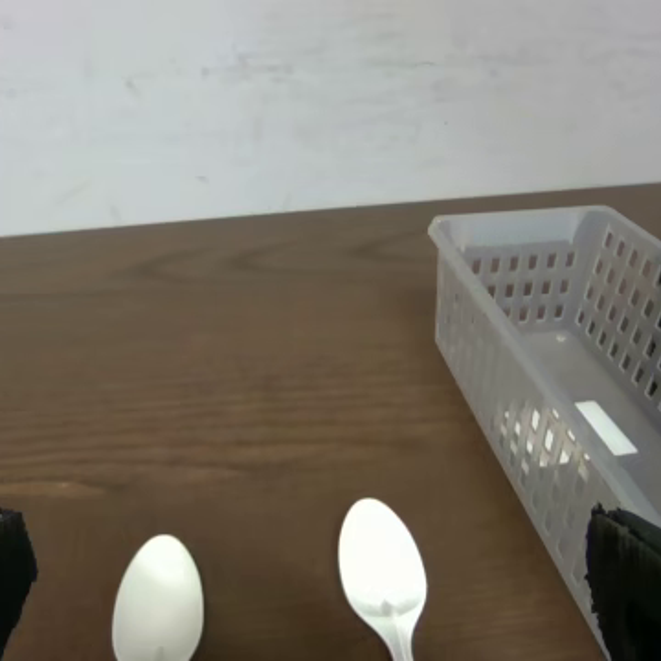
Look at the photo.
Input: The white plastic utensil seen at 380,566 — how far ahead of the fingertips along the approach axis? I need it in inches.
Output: 4.7
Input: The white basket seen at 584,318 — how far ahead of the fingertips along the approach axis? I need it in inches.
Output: 12.0
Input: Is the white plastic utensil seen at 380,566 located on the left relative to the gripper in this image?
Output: No.
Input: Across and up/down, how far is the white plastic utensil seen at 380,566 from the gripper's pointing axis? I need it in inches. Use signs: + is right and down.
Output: 1.4, 5.4
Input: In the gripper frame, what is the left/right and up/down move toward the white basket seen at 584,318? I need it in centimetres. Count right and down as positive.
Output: 19.6, 10.1
